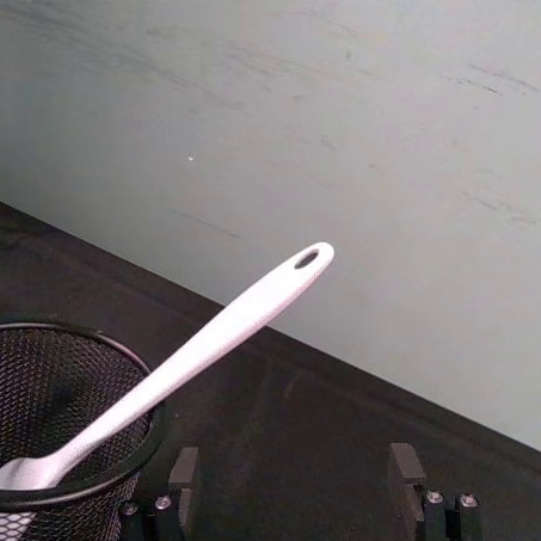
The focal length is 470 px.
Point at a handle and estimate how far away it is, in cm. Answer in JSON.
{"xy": [258, 305], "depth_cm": 16.9}
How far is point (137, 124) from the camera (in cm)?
74.5
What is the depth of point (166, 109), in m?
0.72
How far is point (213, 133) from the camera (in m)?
0.71
